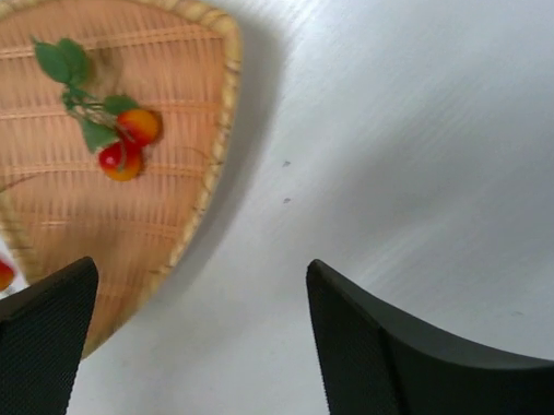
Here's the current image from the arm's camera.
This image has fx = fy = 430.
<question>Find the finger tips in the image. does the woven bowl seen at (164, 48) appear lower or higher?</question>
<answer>higher</answer>
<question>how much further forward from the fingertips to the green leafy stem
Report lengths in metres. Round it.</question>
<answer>0.13 meters</answer>
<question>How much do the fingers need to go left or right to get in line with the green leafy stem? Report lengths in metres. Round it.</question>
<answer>0.08 meters left</answer>
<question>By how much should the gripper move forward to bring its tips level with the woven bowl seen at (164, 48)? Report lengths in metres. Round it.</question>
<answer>0.14 meters</answer>
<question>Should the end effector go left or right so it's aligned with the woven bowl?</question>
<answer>left</answer>
